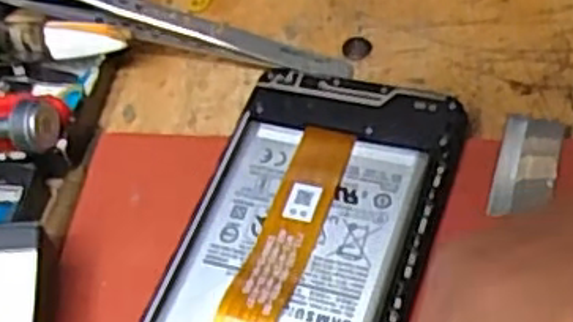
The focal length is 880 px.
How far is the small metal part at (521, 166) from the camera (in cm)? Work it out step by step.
Edge pixels: (526, 117), (506, 216)
Actual size ≈ 3.2 cm
Apparent size = √((526 − 506)² + (216 − 117)²) = 101 px
Distance from the camera = focal length × actual size ÷ apparent size = 880 × 3.2 ÷ 101 = 27.9 cm
